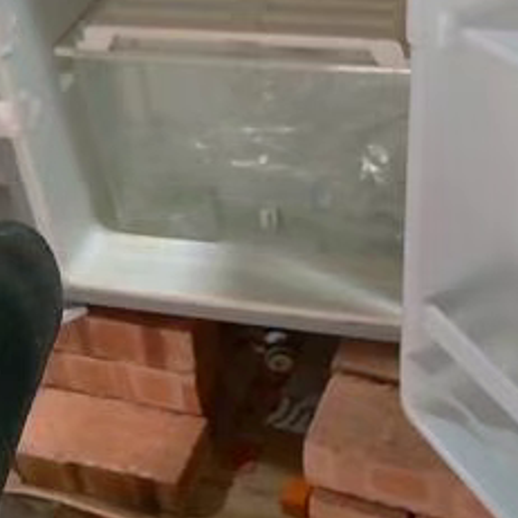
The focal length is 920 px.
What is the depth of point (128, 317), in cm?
96.2
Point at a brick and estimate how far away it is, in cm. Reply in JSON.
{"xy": [102, 447], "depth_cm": 98.5}
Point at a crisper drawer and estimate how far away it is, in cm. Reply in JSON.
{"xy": [220, 140], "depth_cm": 90.7}
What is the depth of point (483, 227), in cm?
63.7
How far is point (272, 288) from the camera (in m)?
0.92
